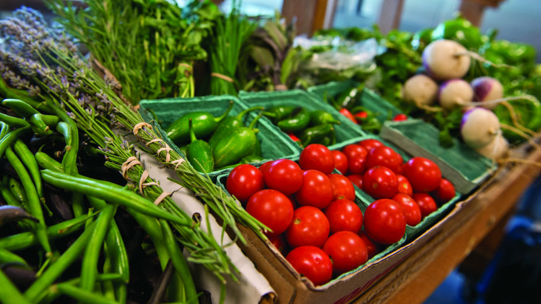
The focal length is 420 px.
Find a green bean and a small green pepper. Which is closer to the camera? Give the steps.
Green bean: at (110, 194), depth ~ 29.3 cm
Small green pepper: at (197, 124), depth ~ 42.4 cm
Compare the depths: 29.3 < 42.4
Closer: green bean
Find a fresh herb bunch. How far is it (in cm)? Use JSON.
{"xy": [102, 118], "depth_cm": 38.6}
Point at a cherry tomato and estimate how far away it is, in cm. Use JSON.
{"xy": [311, 264], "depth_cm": 31.1}
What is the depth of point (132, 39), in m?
0.506
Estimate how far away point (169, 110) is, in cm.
44.7
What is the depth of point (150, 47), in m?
0.526
